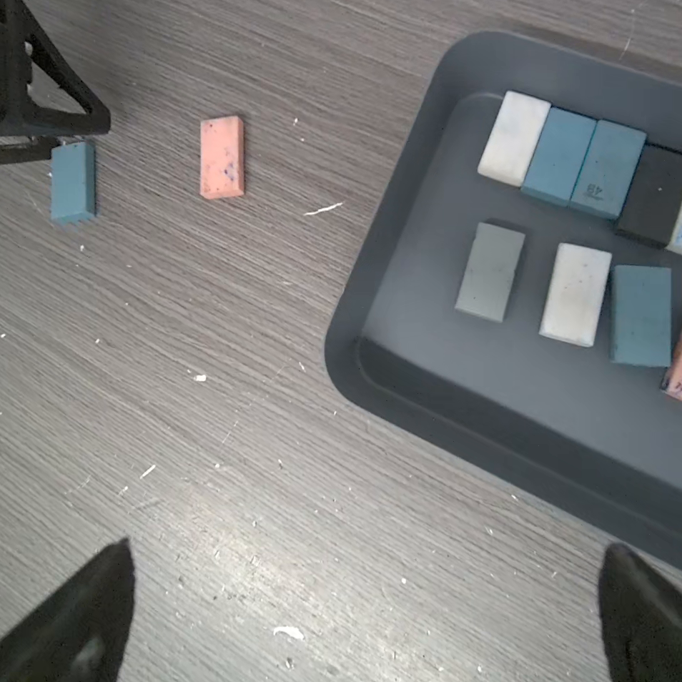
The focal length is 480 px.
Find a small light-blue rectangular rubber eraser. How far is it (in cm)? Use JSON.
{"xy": [567, 132], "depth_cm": 24.9}
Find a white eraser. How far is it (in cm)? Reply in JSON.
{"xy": [581, 263], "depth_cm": 23.8}
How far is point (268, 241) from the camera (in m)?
0.29
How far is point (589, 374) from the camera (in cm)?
24.2
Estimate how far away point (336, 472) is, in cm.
26.0
